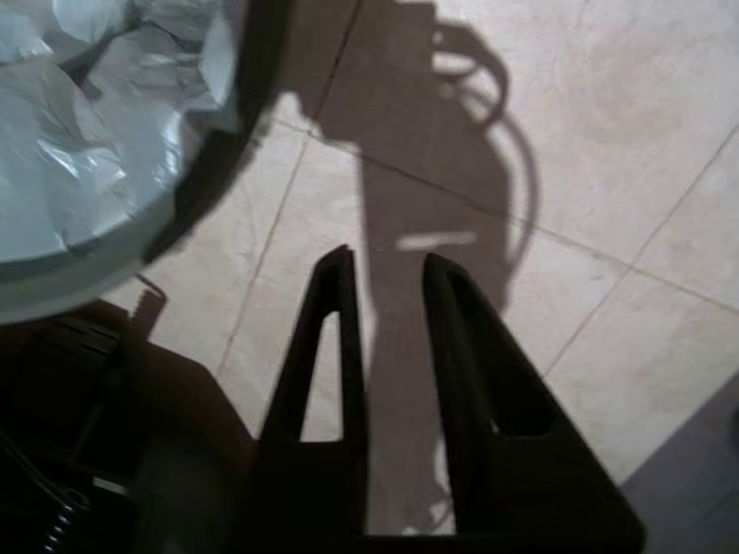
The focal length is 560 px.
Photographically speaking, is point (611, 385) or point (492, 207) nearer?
point (492, 207)

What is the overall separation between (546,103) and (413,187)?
0.119 metres

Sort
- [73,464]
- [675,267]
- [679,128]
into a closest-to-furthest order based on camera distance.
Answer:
[73,464]
[679,128]
[675,267]

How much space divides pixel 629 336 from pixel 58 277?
51.2 cm

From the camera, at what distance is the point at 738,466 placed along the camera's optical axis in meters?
0.645

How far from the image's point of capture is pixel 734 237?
0.490 metres

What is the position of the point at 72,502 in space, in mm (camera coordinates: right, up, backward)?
(-168, -127, -304)

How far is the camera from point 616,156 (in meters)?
0.454

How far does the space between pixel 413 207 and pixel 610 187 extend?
0.530 feet

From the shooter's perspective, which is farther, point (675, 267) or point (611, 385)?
point (611, 385)

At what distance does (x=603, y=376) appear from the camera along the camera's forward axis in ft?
1.878

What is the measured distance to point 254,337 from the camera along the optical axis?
54.2 centimetres

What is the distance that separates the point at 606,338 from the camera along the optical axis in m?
0.547

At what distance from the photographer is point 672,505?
2.242ft

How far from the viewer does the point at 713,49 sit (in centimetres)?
41.0

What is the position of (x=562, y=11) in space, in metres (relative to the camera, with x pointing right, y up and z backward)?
(0.134, 0.185, -0.398)

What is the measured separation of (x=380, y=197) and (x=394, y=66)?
10.4 centimetres

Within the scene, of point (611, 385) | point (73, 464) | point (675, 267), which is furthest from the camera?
point (611, 385)

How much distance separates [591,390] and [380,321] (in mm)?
236

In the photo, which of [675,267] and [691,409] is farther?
[691,409]

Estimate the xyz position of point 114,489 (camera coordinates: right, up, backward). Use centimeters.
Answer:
(-18.0, -15.0, -38.3)

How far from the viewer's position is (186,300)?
1.702ft

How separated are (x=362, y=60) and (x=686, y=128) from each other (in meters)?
0.256
